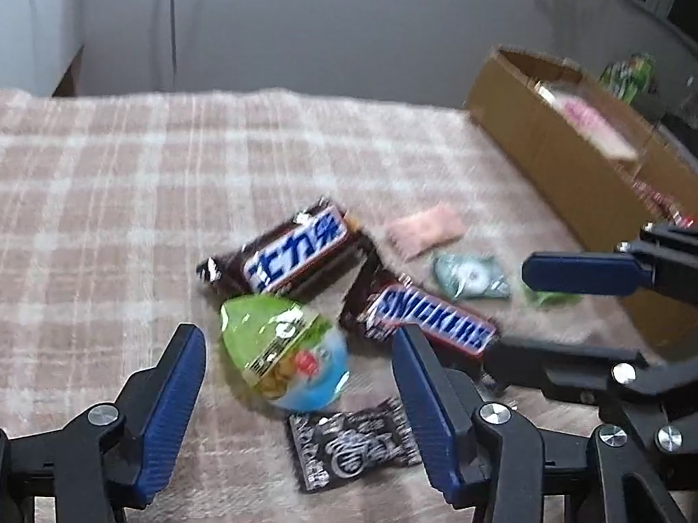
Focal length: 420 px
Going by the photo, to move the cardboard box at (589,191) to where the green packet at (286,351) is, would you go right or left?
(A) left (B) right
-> A
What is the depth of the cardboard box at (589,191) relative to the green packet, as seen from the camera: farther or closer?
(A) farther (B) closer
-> A
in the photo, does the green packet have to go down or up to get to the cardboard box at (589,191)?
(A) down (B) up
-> B
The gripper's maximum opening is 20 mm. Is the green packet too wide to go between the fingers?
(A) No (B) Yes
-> B
